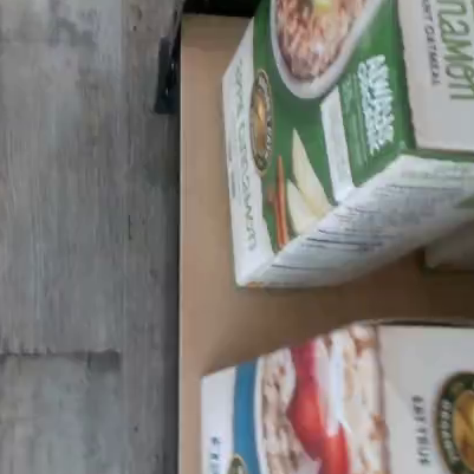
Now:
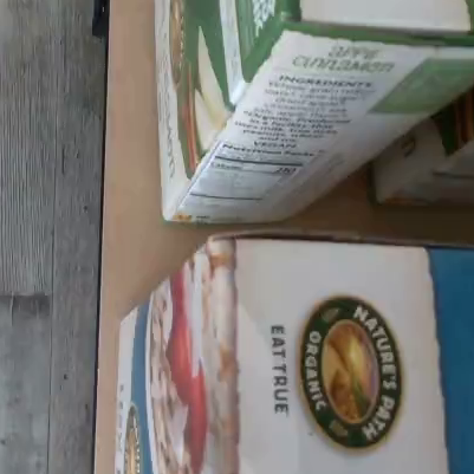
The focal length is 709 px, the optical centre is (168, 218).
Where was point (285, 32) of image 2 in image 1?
[401, 155]
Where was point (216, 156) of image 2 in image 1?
[308, 238]
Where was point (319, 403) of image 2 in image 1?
[453, 458]
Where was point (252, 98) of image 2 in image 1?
[356, 198]
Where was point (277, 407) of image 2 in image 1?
[421, 461]
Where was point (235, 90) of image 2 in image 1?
[342, 191]
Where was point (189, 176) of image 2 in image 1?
[275, 252]
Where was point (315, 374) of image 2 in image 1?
[448, 434]
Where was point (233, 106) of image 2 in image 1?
[337, 203]
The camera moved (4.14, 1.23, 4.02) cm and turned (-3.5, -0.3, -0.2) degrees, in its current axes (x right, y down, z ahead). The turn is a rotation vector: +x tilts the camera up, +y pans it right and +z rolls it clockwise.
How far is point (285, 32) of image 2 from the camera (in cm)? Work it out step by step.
Same point in image 1: (401, 155)
Lens distortion: small
With the camera's turn undone = (401, 155) rotated by (3.5, 0.3, 0.2) degrees = (407, 112)
Shift in x = 407 - 285 = 122 px
Pixels from centre = 407 - 168 = 239 px
Depth = (focal length · move right - pixels from centre · move ahead) / shift = (709 · 4.14 - 239 · 4.02) / 122 = (2935.26 - 960.78) / 122 = 1974.48 / 122 = 16.2 cm
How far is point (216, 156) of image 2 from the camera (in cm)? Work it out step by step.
Same point in image 1: (308, 238)
Lens distortion: small
With the camera's turn undone = (308, 238) rotated by (3.5, 0.3, 0.2) degrees = (312, 195)
Shift in x = 312 - 216 = 96 px
Pixels from centre = 312 - 168 = 144 px
Depth = (focal length · move right - pixels from centre · move ahead) / shift = (709 · 4.14 - 144 · 4.02) / 96 = (2935.26 - 578.88) / 96 = 2356.38 / 96 = 24.5 cm
